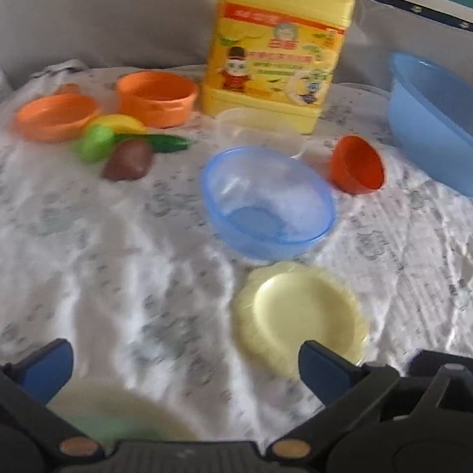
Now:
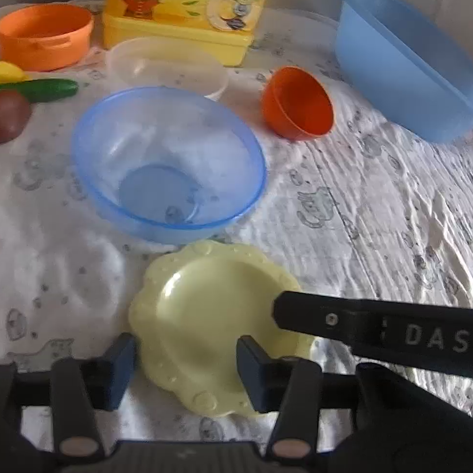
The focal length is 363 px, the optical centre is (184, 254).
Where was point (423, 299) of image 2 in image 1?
[455, 317]
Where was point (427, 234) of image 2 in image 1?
[460, 270]
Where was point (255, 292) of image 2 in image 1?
[325, 300]
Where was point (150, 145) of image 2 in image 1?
[247, 192]
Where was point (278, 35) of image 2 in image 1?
[341, 106]
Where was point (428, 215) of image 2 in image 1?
[462, 255]
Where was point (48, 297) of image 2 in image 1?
[178, 289]
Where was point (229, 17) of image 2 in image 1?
[304, 93]
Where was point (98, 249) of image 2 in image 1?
[215, 259]
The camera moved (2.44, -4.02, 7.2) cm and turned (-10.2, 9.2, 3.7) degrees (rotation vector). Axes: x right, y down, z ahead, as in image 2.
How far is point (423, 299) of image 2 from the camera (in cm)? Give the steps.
Match in image 1: (455, 317)
Lens distortion: too large to triangulate
Depth ≈ 22.6 cm
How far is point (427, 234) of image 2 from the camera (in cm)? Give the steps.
Match in image 1: (460, 270)
Lens distortion: too large to triangulate
Depth ≈ 26.6 cm
